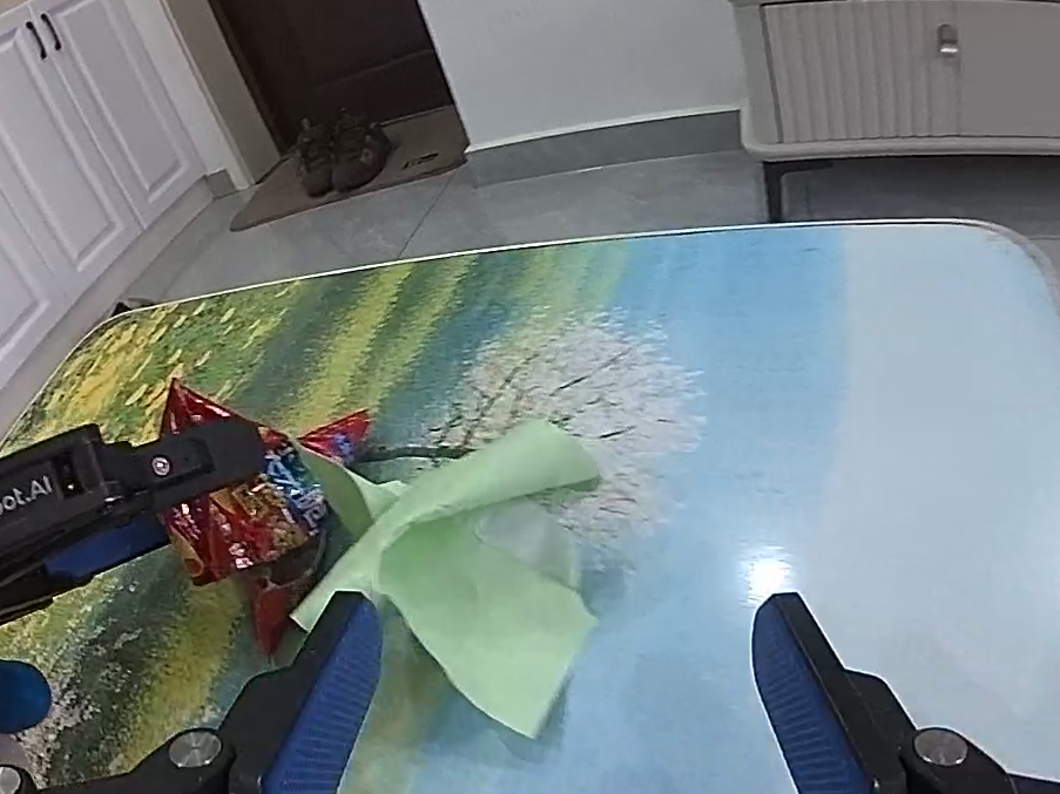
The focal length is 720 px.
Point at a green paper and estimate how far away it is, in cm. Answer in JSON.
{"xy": [451, 545], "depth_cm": 18.0}
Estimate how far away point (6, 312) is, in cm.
142.0
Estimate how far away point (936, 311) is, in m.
0.23
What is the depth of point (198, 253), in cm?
183.2
